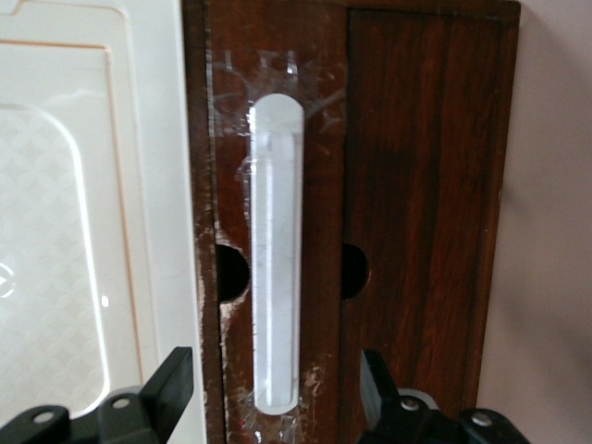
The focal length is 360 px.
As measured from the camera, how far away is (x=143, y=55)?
7.72 inches

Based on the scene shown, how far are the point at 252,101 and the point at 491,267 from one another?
20.4 centimetres

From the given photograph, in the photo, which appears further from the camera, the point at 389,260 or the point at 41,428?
the point at 389,260

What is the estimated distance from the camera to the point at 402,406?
0.106 m

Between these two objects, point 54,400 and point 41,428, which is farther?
point 54,400

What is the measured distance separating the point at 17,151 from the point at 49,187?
0.079 feet

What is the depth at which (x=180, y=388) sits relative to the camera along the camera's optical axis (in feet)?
0.452

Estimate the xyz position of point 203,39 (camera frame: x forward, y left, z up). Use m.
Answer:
(0.200, 0.053, 0.105)

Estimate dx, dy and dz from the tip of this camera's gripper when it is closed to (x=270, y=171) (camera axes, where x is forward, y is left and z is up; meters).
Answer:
(0.047, 0.004, 0.085)

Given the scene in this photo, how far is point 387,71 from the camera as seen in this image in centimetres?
22.0

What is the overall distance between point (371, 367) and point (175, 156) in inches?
6.20

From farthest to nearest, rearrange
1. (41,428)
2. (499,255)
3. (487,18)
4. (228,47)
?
(499,255) → (487,18) → (228,47) → (41,428)

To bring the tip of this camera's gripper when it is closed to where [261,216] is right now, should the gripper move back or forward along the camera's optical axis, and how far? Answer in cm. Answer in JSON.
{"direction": "forward", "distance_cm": 5.3}

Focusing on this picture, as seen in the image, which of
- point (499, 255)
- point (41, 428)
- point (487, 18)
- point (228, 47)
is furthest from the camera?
point (499, 255)

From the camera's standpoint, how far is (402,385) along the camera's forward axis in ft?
0.891

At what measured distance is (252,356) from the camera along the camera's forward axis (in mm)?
243

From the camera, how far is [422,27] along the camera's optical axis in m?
0.217

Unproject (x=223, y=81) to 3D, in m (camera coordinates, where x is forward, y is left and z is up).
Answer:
(0.204, 0.043, 0.083)

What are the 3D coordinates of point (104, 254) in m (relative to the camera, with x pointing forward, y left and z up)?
(0.219, 0.119, -0.017)

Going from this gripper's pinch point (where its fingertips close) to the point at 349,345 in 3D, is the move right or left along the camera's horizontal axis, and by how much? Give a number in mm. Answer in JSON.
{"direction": "right", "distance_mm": 48}

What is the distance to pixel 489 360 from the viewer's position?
27.1cm

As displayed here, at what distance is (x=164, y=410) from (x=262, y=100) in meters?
0.162

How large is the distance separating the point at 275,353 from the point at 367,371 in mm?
117

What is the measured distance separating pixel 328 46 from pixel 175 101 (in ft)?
0.310

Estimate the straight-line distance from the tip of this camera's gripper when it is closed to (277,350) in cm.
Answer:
7.9

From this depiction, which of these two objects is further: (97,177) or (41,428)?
(97,177)

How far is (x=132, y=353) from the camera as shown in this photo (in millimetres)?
238
